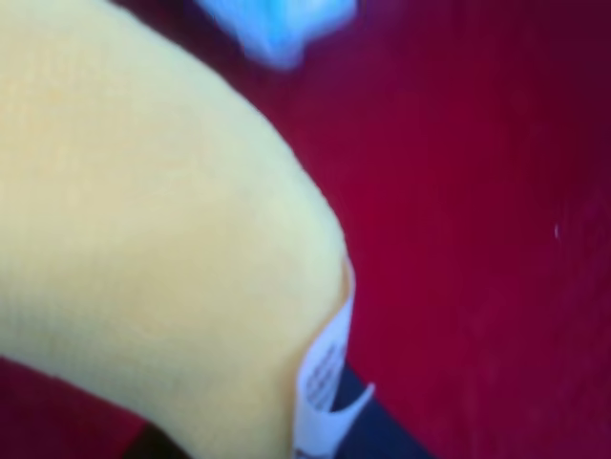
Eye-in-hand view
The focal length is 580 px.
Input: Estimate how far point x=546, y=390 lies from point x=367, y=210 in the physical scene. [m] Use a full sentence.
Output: As the crow flies, point x=367, y=210 to point x=546, y=390 is 0.14m.
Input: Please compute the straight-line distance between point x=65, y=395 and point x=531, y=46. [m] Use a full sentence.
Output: In the real scene, point x=65, y=395 and point x=531, y=46 are separated by 0.30m, point to point.
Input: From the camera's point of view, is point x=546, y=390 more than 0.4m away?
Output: No
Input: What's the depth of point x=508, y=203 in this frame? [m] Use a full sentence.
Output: From where the picture was taken, point x=508, y=203 is about 0.31m away.
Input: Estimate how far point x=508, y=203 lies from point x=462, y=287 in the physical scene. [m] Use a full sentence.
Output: The distance separating point x=462, y=287 and point x=508, y=203 is roughly 0.05m.
